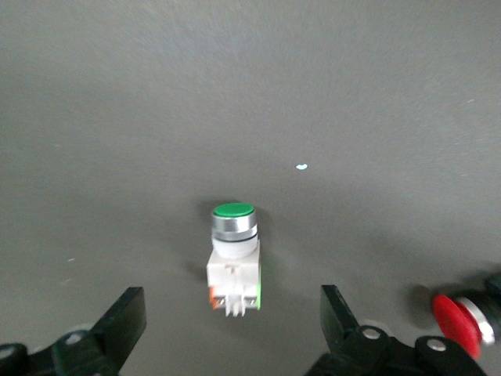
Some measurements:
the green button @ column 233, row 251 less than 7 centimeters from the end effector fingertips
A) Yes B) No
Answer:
A
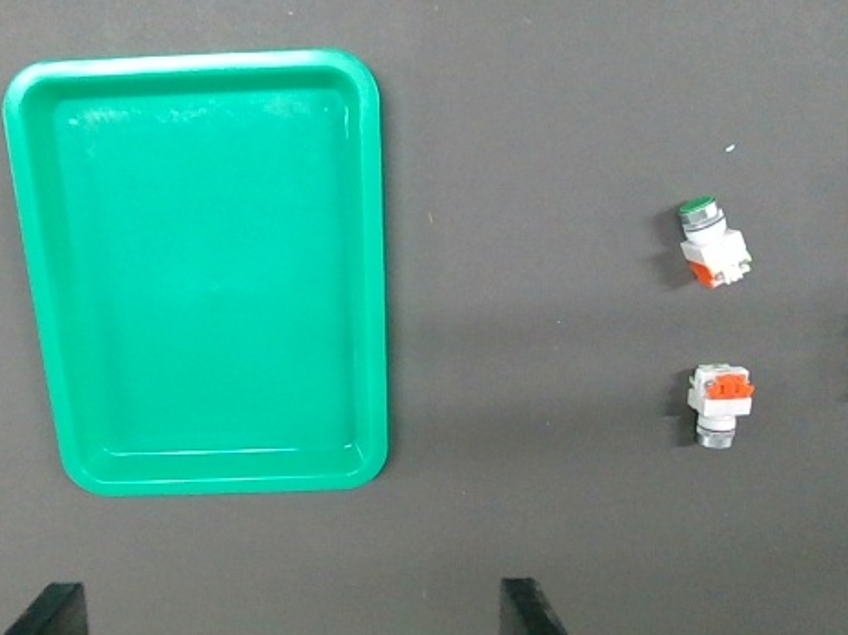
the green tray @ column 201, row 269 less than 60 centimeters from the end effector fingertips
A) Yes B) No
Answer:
A
